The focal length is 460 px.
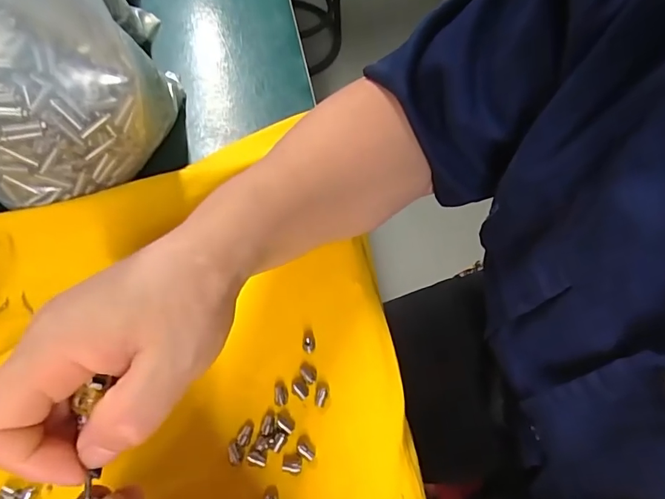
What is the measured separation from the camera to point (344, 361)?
10.84 inches

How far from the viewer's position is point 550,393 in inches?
9.77

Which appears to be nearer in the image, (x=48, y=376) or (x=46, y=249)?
(x=48, y=376)

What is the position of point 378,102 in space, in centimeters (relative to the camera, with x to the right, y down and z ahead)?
(2.9, -9.3, 28.9)

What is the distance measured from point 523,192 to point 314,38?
1.305m

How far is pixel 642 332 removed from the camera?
0.208 metres

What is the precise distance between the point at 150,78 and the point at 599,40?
0.819 feet

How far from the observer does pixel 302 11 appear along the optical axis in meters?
1.445

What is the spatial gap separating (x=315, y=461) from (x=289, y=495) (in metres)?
0.021

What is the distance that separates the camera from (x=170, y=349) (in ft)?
0.551

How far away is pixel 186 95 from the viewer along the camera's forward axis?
37.4cm

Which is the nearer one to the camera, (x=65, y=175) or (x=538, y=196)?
(x=538, y=196)

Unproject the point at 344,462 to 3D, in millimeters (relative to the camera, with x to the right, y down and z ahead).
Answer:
(7, 115, 247)

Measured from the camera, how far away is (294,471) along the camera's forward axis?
0.790ft

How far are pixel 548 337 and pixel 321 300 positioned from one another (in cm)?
13.2

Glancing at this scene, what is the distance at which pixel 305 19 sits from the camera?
141.0 centimetres

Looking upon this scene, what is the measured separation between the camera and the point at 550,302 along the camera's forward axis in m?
0.241

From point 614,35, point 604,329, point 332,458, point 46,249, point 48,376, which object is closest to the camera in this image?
point 48,376

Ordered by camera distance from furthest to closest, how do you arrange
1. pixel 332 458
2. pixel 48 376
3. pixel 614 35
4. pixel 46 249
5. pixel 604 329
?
pixel 46 249 > pixel 332 458 > pixel 604 329 > pixel 614 35 > pixel 48 376

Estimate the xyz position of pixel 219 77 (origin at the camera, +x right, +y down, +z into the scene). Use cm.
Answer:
(-9.4, -14.3, 38.2)

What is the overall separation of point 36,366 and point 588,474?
24.5 centimetres

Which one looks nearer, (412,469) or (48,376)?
(48,376)

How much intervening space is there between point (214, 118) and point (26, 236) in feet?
0.515
